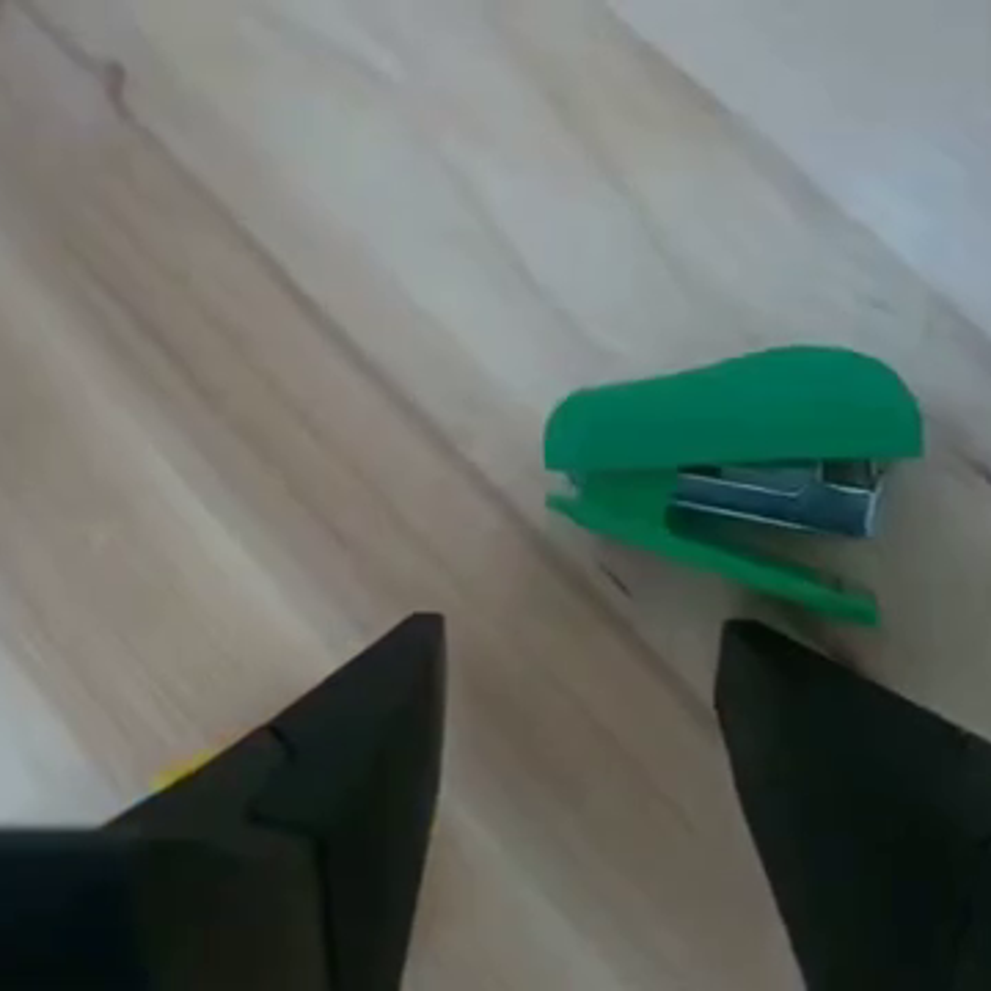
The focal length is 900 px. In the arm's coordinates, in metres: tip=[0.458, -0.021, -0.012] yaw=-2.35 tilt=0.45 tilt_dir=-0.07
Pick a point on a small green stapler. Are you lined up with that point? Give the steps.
Small green stapler: pixel (736, 480)
Spot straight below the gripper: (590, 651)
Offset right in the image ≈ 0.017 m
Offset up in the image ≈ 0.021 m
Image right, in the arm's axes = (cos(yaw), sin(yaw)) = (cos(-2.35), sin(-2.35)) = (-0.703, -0.711)
Image up, in the arm's axes = (-sin(yaw), cos(yaw)) = (0.711, -0.703)
Move = offset right · image right + offset up · image up = 0.017 · (-0.703, -0.711) + 0.021 · (0.711, -0.703) = (0.003, -0.027) m
New position = tip + move = (0.458, -0.021) + (0.003, -0.027) = (0.461, -0.048) m
Length of the move = √(0.003² + (-0.027)²) = 0.027 m
Lined up (within 0.02 m)? 0.027 ≥ 0.02, so no
